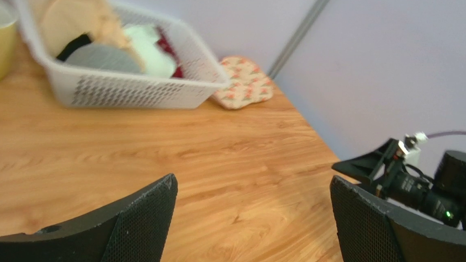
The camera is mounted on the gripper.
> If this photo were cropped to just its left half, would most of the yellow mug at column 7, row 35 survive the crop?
yes
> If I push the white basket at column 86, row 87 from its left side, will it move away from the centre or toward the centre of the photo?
toward the centre
